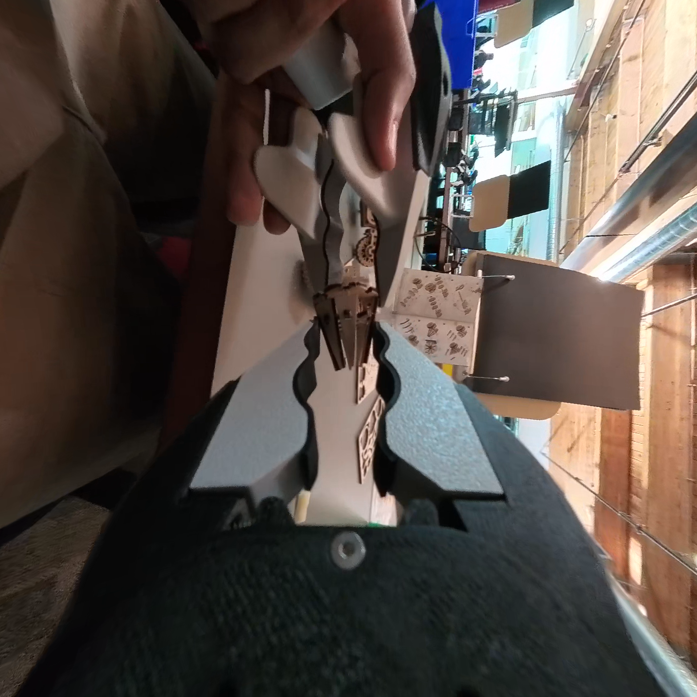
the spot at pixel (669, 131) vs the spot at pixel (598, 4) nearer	spot at pixel (669, 131)
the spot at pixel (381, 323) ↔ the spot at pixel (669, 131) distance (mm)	6131
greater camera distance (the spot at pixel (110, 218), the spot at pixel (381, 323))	spot at pixel (110, 218)
